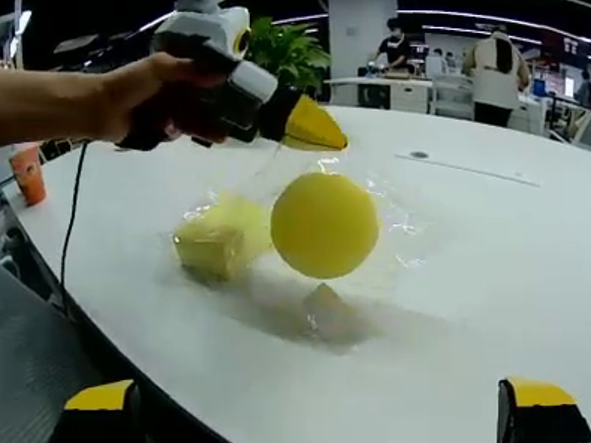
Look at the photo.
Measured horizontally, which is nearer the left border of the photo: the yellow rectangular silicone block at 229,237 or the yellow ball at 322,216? the yellow rectangular silicone block
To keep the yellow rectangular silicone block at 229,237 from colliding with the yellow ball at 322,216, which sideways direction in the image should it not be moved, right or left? right
